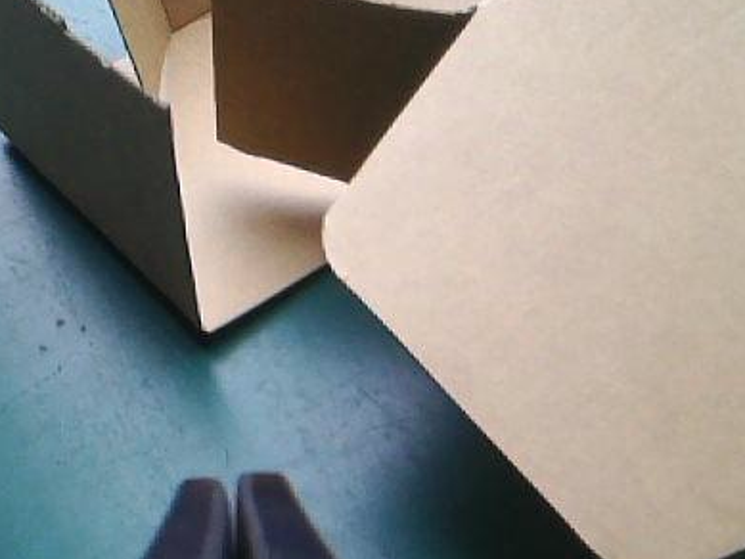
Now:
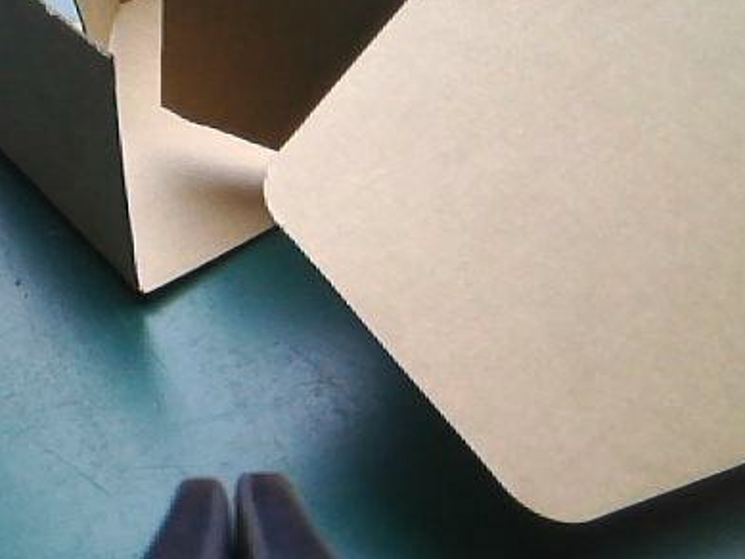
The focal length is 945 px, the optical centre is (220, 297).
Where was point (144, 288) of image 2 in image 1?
[208, 327]
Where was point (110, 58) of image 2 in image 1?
[166, 109]
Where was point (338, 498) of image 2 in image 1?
[413, 550]
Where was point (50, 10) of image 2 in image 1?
[104, 62]
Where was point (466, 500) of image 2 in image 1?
[546, 550]
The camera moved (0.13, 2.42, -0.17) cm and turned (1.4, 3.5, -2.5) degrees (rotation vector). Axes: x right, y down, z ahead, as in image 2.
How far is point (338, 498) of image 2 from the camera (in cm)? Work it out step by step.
Same point in image 1: (413, 550)
Lens distortion: small
With the camera's turn undone = (413, 550) rotated by (-1.4, -3.5, 2.5) degrees = (343, 579)
Shift in y = 579 - 498 = 81 px
Pixels from centre = 579 - 297 = 282 px
Depth = (focal length × move down - pixels from centre × move ahead) / shift = (945 × 2.42 - 282 × (-0.17)) / 81 = (2286.9 - (-47.94)) / 81 = 2334.84 / 81 = 28.8 cm
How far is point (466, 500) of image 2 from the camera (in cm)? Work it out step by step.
Same point in image 1: (546, 550)
Lens distortion: small
With the camera's turn undone = (546, 550) rotated by (-1.4, -3.5, 2.5) degrees = (473, 583)
Shift in y = 583 - 500 = 83 px
Pixels from centre = 583 - 297 = 286 px
Depth = (focal length × move down - pixels from centre × move ahead) / shift = (945 × 2.42 - 286 × (-0.17)) / 83 = (2286.9 - (-48.62)) / 83 = 2335.52 / 83 = 28.1 cm
